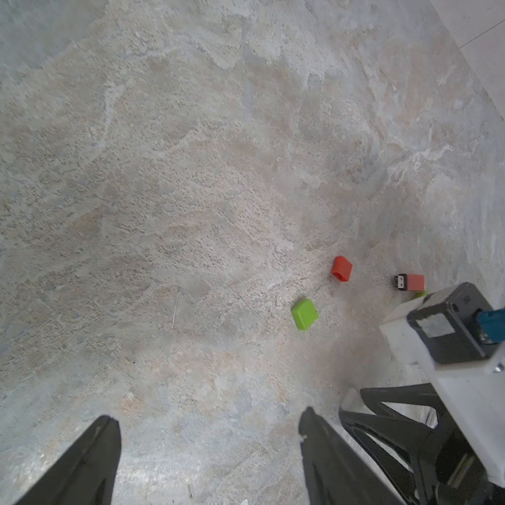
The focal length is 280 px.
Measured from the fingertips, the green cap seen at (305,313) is 0.14 meters away.
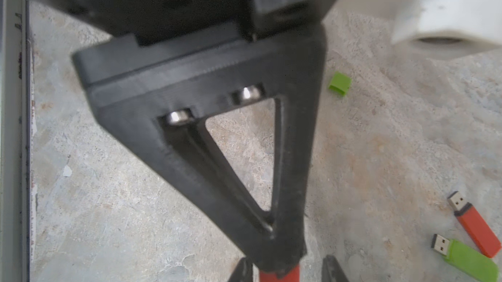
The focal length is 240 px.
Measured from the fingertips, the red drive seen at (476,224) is 0.20 meters away.
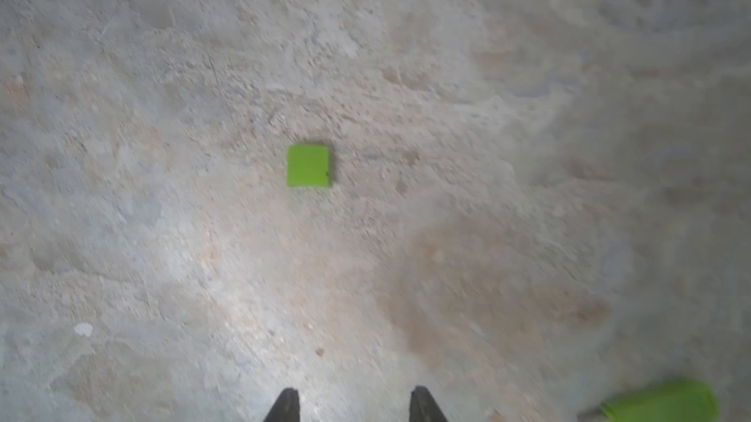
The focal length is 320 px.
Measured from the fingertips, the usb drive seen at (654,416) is 0.14 meters away.
